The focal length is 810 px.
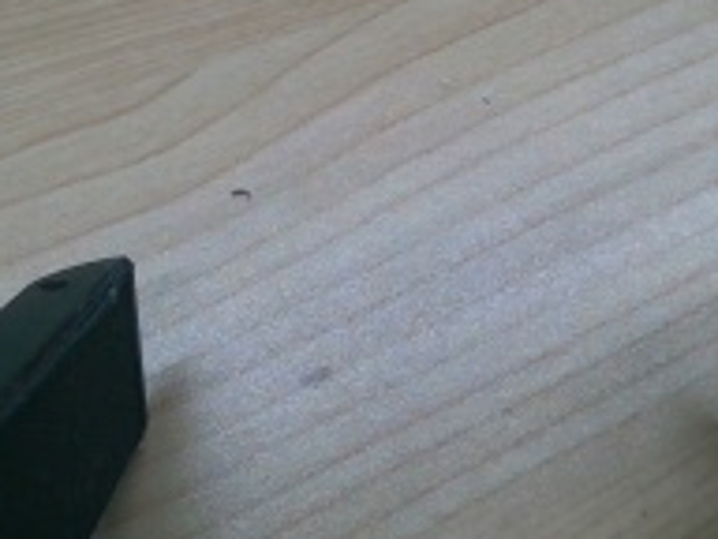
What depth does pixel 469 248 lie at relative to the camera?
12.0 cm

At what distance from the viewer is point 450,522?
0.102m

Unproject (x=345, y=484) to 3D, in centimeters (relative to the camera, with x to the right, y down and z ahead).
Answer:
(-0.2, 2.7, 10.4)

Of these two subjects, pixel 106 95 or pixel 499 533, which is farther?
pixel 106 95

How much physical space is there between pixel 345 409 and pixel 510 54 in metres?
0.068

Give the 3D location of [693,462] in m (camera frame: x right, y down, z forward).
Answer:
(0.044, 0.025, 0.106)

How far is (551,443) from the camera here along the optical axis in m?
0.107

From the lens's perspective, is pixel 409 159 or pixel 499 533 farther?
pixel 409 159

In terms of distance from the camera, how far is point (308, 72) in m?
0.134

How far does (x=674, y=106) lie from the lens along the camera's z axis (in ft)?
0.436

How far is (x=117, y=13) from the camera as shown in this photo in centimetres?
14.0

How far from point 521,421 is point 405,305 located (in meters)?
0.023

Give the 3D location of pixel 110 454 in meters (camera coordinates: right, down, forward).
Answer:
(-0.025, 0.019, 0.082)

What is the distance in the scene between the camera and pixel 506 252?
0.393ft

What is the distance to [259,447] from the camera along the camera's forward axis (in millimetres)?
106

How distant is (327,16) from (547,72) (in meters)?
0.039

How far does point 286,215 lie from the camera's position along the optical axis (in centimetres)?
12.2

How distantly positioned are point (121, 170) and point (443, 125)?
0.167ft

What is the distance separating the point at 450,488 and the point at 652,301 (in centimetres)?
4.1
